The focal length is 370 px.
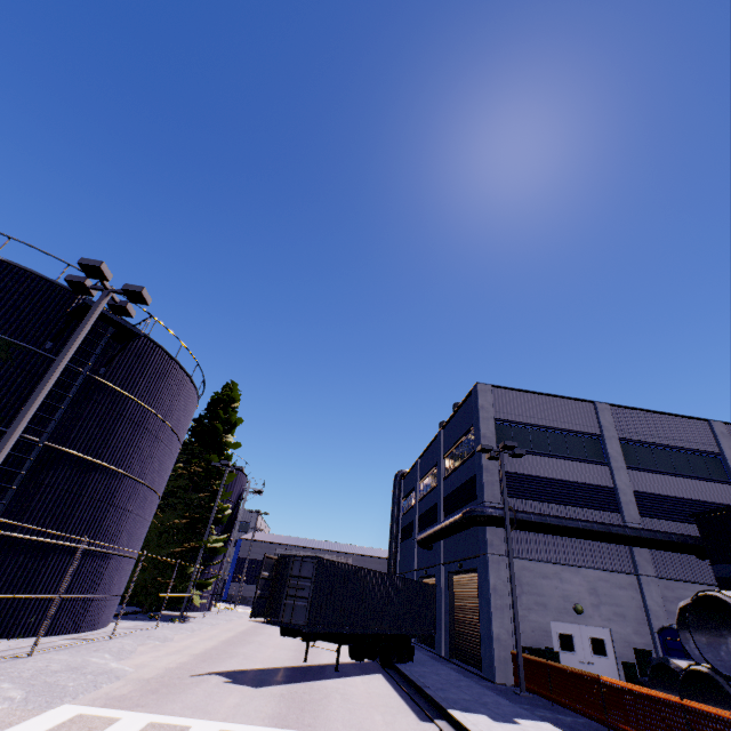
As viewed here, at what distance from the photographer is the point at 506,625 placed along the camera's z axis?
16953 millimetres

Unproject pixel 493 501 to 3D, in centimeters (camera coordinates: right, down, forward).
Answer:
(699, 743, 1989)

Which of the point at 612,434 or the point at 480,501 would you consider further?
the point at 612,434

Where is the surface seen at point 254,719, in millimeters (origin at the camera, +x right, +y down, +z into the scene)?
(-2530, 8032, 8305)

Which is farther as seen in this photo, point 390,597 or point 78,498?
point 390,597

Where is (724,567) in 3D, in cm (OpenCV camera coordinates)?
(1611, 904, 1639)

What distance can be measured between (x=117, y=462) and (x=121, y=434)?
120 cm

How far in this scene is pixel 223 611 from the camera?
35.3m

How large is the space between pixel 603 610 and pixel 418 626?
9132mm

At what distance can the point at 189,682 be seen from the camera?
1051 centimetres

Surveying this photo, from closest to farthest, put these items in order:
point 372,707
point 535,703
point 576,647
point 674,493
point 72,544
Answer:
point 372,707, point 535,703, point 72,544, point 576,647, point 674,493

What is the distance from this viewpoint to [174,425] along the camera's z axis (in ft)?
66.8

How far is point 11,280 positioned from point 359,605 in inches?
765

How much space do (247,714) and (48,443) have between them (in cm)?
1193

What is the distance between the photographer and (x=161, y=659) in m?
12.9

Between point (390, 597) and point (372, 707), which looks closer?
point (372, 707)

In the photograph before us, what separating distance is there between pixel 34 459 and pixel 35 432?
1.00m

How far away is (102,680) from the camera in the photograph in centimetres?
940

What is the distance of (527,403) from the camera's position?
23703 millimetres

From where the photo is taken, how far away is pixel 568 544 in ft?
63.6

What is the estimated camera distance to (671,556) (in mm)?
19688

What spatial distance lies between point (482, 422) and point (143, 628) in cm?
2118

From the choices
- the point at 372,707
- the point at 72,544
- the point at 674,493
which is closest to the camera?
the point at 372,707
